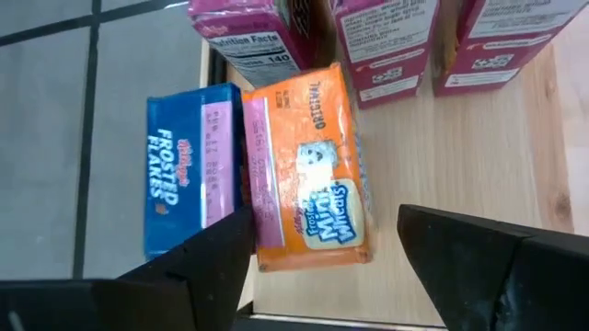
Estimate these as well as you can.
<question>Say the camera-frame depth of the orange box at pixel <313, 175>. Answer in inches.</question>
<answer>~3.8in</answer>
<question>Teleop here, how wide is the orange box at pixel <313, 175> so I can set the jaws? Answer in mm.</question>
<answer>~37mm</answer>
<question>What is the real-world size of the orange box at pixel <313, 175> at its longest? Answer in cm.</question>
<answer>~6.6cm</answer>
